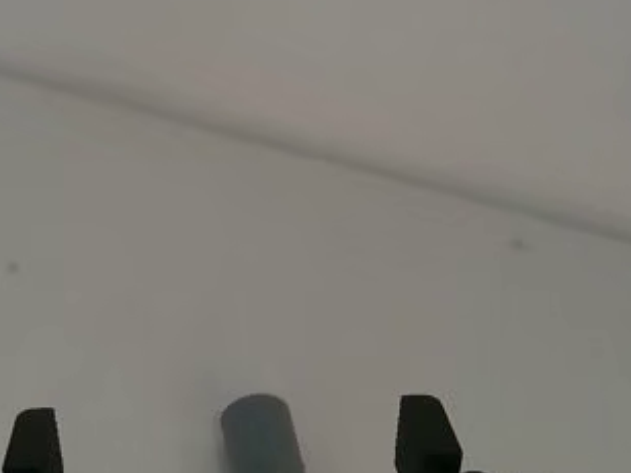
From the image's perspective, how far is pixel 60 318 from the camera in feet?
1.16

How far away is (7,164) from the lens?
0.41 metres

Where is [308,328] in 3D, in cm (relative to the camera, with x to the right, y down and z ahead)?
(-0.4, 4.4, 38.5)

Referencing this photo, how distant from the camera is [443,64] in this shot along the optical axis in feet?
1.53

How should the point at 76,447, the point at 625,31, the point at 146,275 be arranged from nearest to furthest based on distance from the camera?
the point at 76,447 < the point at 146,275 < the point at 625,31

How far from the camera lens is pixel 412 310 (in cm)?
41.0

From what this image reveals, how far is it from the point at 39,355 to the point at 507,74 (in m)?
0.29

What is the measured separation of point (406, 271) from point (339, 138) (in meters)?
0.11

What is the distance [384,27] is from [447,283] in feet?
0.48

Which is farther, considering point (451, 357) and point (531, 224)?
point (531, 224)

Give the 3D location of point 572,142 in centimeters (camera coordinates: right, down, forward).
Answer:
(14.6, -5.4, 49.1)

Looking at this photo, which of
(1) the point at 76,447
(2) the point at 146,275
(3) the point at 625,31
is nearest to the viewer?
(1) the point at 76,447

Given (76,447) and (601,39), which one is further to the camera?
(601,39)

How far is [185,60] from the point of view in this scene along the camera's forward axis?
481 mm

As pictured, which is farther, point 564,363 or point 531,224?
point 531,224

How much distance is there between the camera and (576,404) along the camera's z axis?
39.4 centimetres

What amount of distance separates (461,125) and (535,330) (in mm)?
135

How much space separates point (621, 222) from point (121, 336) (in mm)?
322

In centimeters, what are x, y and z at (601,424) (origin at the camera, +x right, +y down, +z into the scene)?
(13.0, 8.7, 38.9)

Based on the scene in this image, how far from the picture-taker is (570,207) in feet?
1.70

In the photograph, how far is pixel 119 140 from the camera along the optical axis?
0.44 meters

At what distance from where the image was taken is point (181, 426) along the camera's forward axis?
331 millimetres

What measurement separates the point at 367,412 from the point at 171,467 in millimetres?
92
